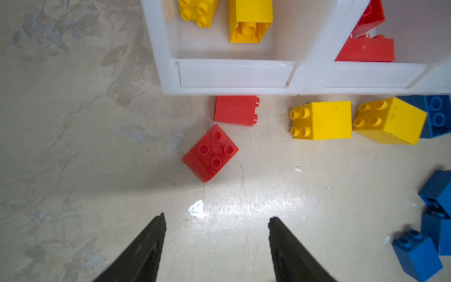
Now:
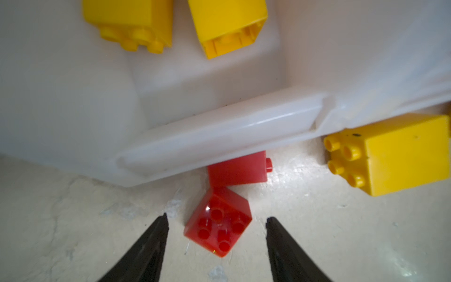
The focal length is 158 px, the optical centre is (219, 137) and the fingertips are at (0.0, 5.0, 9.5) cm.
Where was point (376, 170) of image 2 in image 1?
[316, 122]
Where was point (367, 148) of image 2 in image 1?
[312, 107]
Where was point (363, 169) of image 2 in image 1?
[310, 122]
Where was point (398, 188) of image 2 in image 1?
[327, 137]
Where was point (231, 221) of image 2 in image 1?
[224, 144]
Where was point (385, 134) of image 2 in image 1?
[321, 102]
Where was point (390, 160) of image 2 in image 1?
[323, 118]
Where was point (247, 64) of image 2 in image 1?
[252, 54]
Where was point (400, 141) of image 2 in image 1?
[328, 108]
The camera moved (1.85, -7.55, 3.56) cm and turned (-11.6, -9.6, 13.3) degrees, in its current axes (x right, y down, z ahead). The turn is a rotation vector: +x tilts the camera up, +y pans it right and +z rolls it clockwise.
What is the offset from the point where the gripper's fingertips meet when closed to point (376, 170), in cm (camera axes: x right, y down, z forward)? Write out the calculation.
Same point in image 1: (316, 122)
Lens distortion: small
With the camera's turn undone = (316, 122) rotated by (11.6, 9.6, -13.3) degrees = (353, 54)
Shift in y = 54 - 170 = -116 px
Pixels from centre = 54 - 137 = -83 px
Depth = (focal length × move down - pixels from centre × move ahead) / shift = (158 × (-7.55) - (-83) × 3.56) / (-116) = (-1192.9 - (-295.48)) / (-116) = -897.42 / (-116) = 7.7 cm
Right of the camera = (x - centre x) × depth / focal length = (376 - 219) × 7.7 / 158 = 7.7 cm
Down from the camera = (y - centre y) × depth / focal length = (170 - 137) × 7.7 / 158 = 1.6 cm
Offset = (right, down, depth) - fingertips = (7.7, 1.6, 7.7) - (0.0, 5.0, 9.5) = (7.7, -3.4, -1.8) cm
Between the fingers? no
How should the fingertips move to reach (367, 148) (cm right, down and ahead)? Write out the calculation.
Same point in image 1: (312, 107)
Lens distortion: small
With the camera's turn undone = (312, 107) rotated by (11.6, 9.6, -13.3) degrees = (346, 37)
Shift in y = 37 - 148 = -111 px
Pixels from centre = 37 - 137 = -100 px
Depth = (focal length × move down - pixels from centre × move ahead) / shift = (158 × (-7.55) - (-100) × 3.56) / (-111) = (-1192.9 - (-356)) / (-111) = -836.9 / (-111) = 7.5 cm
Right of the camera = (x - centre x) × depth / focal length = (367 - 219) × 7.5 / 158 = 7.0 cm
Down from the camera = (y - centre y) × depth / focal length = (148 - 137) × 7.5 / 158 = 0.5 cm
Offset = (right, down, depth) - fingertips = (7.0, 0.5, 7.5) - (0.0, 5.0, 9.5) = (7.0, -4.5, -2.0) cm
Between the fingers? no
